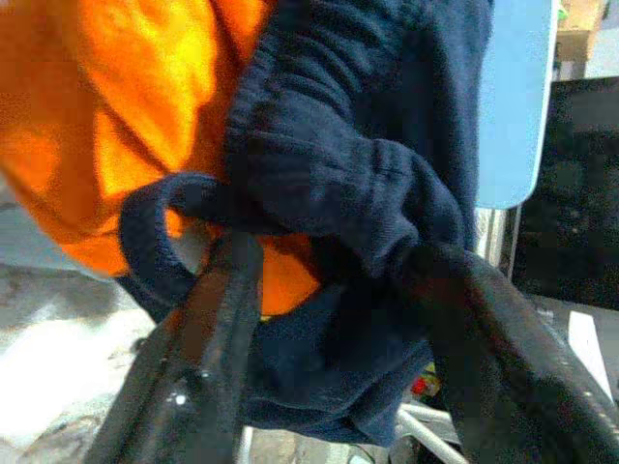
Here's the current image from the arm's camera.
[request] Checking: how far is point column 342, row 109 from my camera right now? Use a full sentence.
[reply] The camera sees point column 342, row 109 at a depth of 107 mm.
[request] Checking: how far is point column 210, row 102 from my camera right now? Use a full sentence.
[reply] The camera sees point column 210, row 102 at a depth of 106 mm.
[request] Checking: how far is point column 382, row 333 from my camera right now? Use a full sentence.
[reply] The camera sees point column 382, row 333 at a depth of 112 mm.
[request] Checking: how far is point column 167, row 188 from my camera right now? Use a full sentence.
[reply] The camera sees point column 167, row 188 at a depth of 89 mm.
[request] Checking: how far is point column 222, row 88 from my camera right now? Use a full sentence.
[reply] The camera sees point column 222, row 88 at a depth of 108 mm.
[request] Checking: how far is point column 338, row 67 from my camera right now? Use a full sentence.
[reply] The camera sees point column 338, row 67 at a depth of 106 mm.
